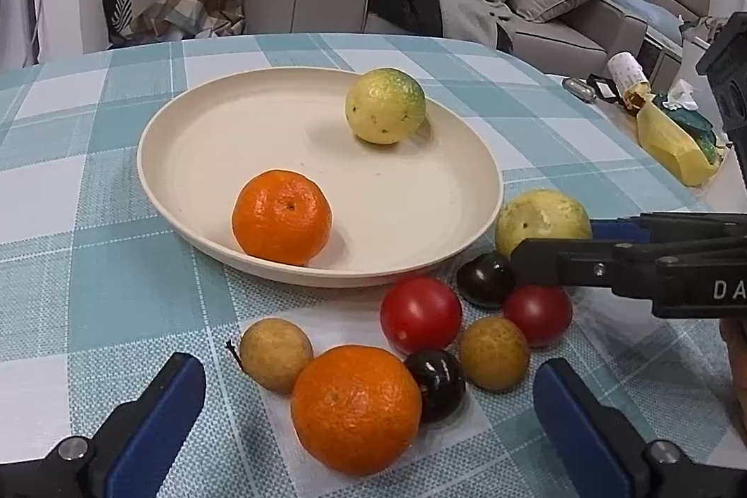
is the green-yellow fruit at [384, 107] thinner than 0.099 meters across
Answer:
yep
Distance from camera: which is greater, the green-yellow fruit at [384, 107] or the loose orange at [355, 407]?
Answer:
the green-yellow fruit
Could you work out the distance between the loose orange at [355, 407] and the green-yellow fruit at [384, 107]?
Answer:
17.7 centimeters
